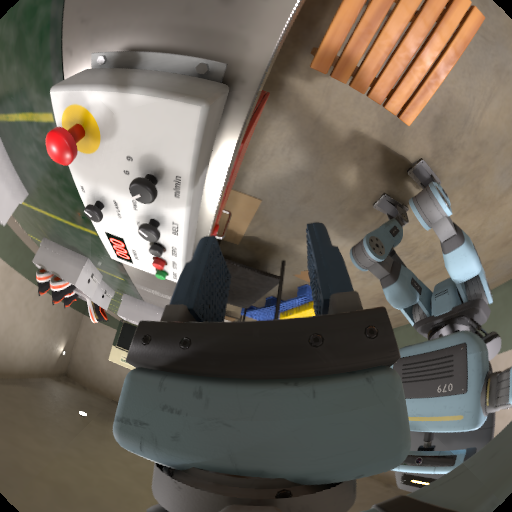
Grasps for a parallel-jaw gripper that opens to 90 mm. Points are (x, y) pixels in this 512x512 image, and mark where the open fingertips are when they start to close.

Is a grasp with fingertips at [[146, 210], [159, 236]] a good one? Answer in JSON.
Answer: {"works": true}

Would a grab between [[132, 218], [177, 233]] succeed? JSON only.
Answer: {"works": true}

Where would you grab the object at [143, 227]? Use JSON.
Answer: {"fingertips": [[136, 215], [170, 234]]}

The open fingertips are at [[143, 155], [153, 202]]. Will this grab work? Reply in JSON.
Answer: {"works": true}

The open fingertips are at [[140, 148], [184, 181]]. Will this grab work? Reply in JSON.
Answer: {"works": false, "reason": "misses"}

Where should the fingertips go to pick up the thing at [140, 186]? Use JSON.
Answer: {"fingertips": [[129, 167], [169, 196]]}

